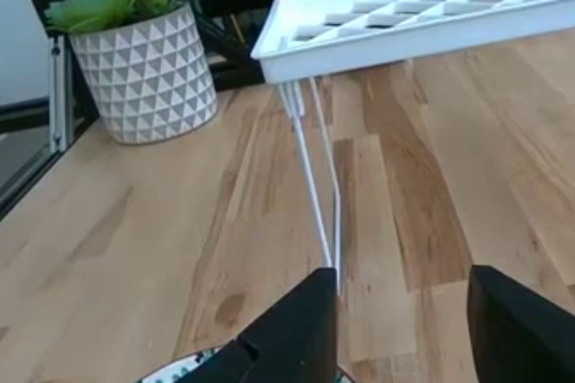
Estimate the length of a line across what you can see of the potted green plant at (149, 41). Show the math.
True span ~ 12.8 cm
Opposite edges: (84, 73), (193, 21)
Span in the image = sqrt((193 - 84)**2 + (73 - 21)**2) = 121 px
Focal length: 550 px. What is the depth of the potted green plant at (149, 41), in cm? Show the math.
Distance = focal length * true span / span in the image = 550 * 12.8 / 121 = 58.2 cm
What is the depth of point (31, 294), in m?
0.398
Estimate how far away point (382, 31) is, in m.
0.254
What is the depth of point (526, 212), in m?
0.377
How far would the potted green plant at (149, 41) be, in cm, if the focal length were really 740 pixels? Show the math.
Distance = focal length * true span / span in the image = 740 * 12.8 / 121 = 78.3 cm
